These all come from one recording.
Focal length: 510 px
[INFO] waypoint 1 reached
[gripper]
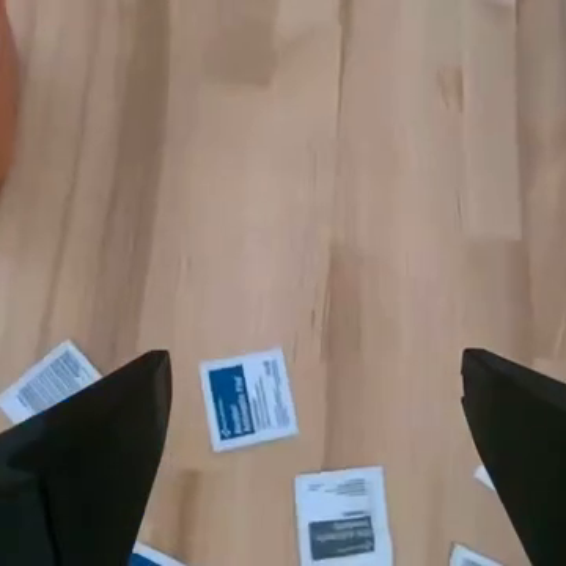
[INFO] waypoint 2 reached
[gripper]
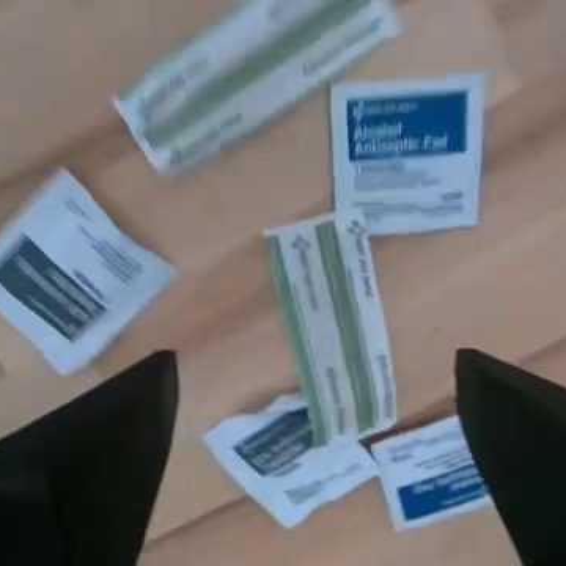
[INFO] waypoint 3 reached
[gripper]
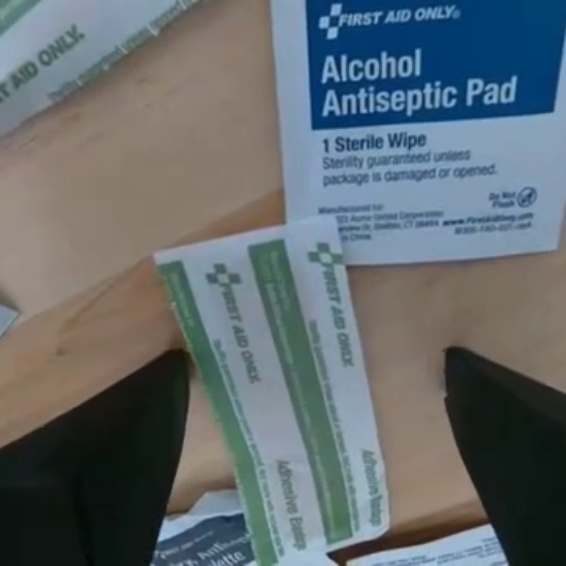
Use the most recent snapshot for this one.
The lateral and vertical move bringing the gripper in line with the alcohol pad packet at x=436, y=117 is 0.02 m right and 0.05 m up.
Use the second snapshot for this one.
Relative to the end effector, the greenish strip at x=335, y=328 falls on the right.
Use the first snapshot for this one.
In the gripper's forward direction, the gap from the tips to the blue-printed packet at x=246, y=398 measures 0.16 m.
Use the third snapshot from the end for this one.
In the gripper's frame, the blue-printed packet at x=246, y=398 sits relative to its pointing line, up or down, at 0.10 m down.
